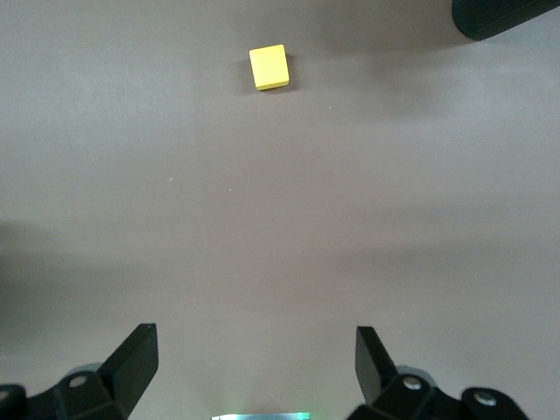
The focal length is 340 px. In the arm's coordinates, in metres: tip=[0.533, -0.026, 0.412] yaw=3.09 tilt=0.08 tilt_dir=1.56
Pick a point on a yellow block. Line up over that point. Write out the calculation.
Yellow block: pixel (269, 67)
Going straight down, the gripper lands at: (272, 199)
Offset right in the image ≈ 0.000 m
Offset up in the image ≈ 0.198 m
Image right, in the arm's axes = (cos(yaw), sin(yaw)) = (cos(3.09), sin(3.09)) = (-0.999, 0.052)
Image up, in the arm's axes = (-sin(yaw), cos(yaw)) = (-0.052, -0.999)
Move = offset right × image right + offset up × image up = 0.000 × (-0.999, 0.052) + 0.198 × (-0.052, -0.999) = (-0.010, -0.198) m
New position = tip + move = (0.533, -0.026) + (-0.010, -0.198) = (0.523, -0.224) m
Length of the move = √((-0.010)² + (-0.198)²) = 0.198 m
Already lined up (within 0.02 m)? 0.198 ≥ 0.02, so no
